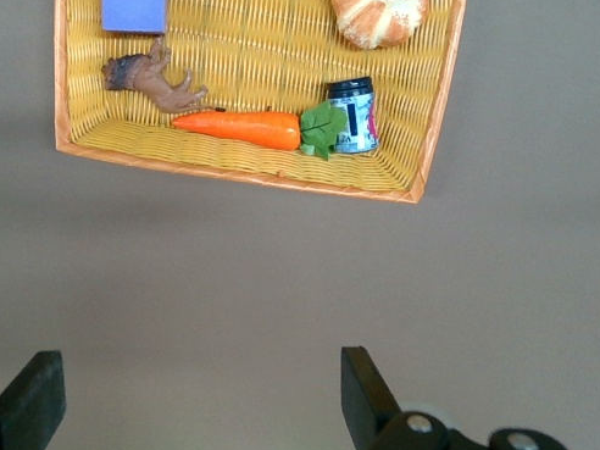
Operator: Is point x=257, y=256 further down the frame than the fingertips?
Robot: no
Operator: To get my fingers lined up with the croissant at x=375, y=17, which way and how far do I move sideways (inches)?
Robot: 6.1 in to the right
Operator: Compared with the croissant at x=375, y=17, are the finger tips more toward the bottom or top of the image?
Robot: bottom
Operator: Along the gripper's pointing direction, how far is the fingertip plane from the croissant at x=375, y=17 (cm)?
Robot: ~33.2 cm
